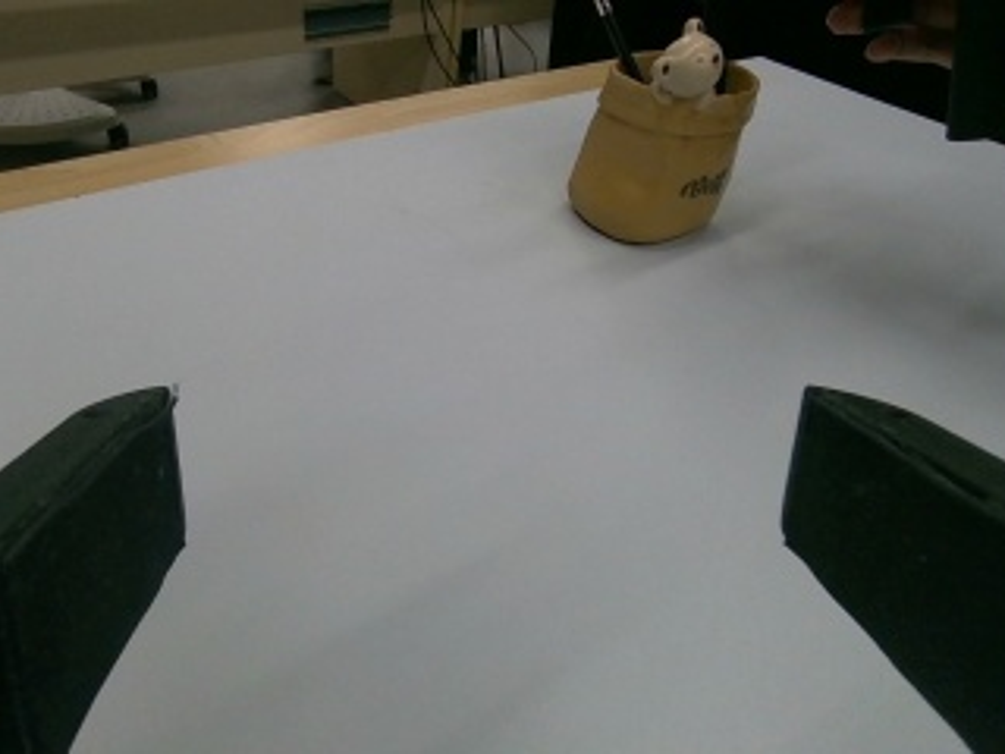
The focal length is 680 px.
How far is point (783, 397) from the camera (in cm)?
27.7
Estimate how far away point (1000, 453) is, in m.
0.259
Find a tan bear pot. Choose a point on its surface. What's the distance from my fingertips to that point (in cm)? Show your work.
Where the fingertips would meet: at (470, 421), depth ≈ 11.4 cm
Tan bear pot: at (648, 180), depth ≈ 33.6 cm
Ahead = object depth − fingertip depth = 33.6 − 11.4 = 22.2 cm
Right of the fingertips ≈ 10.7 cm
Down from the fingertips ≈ -10.4 cm
Total distance = √(ahead² + right² + down²) = √(22.2² + 10.7² + (-10.4)²) = 26.7 cm
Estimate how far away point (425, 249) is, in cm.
34.7
